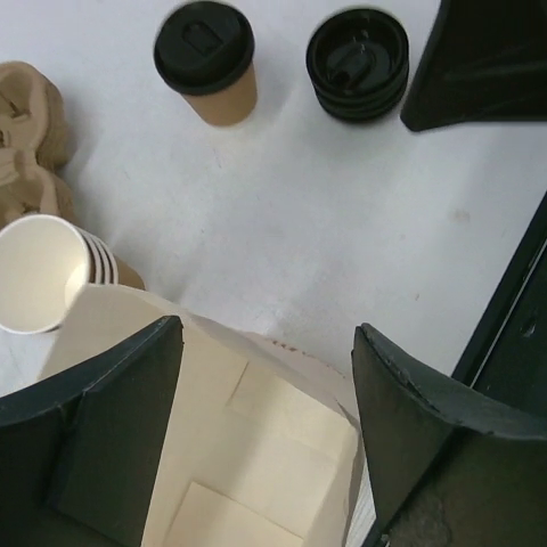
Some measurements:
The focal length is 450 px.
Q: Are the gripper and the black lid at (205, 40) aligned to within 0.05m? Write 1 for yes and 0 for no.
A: 0
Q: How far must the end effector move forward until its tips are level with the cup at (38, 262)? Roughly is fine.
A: 0.14m.
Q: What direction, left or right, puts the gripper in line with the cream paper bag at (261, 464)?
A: Left.
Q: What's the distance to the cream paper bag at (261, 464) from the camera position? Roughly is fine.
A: 0.40m.
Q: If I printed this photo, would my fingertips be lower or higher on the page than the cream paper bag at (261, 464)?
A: Higher.
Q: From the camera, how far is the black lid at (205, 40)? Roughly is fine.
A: 0.37m.
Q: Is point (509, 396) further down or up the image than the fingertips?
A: Down.
